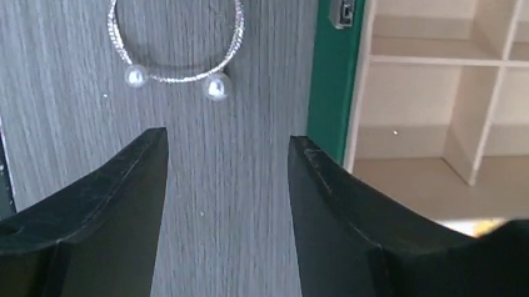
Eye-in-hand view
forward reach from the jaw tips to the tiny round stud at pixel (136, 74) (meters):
0.086
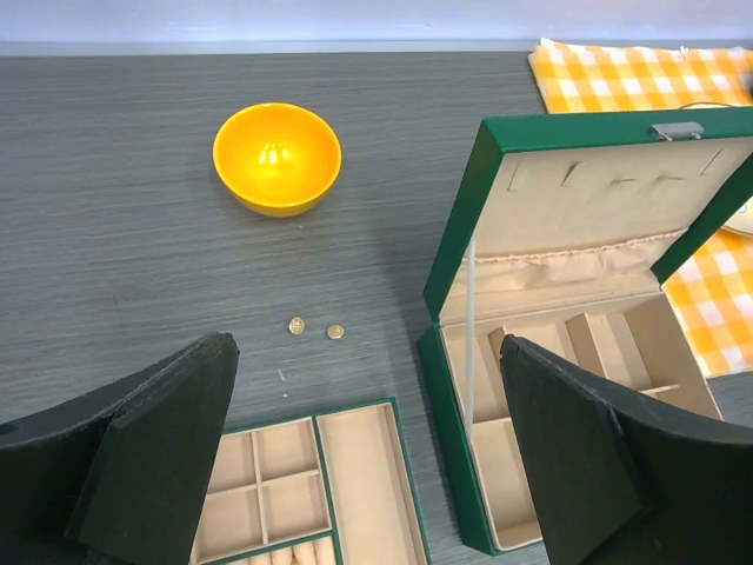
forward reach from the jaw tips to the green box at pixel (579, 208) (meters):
0.168
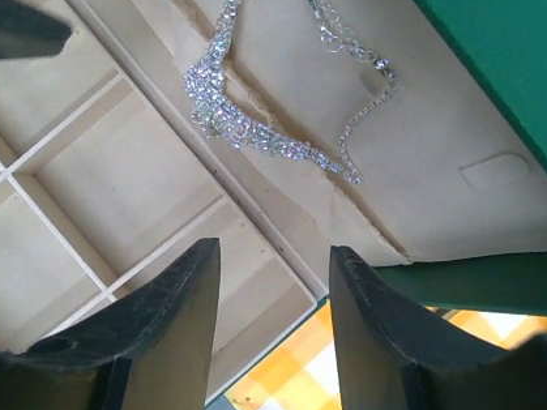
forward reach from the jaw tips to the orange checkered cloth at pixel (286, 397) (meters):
0.022
